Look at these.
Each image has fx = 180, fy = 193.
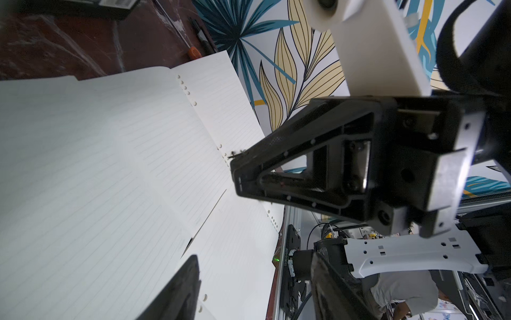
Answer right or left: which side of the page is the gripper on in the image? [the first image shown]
Right.

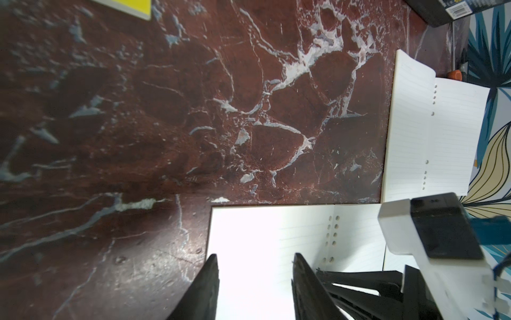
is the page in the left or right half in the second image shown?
Right.

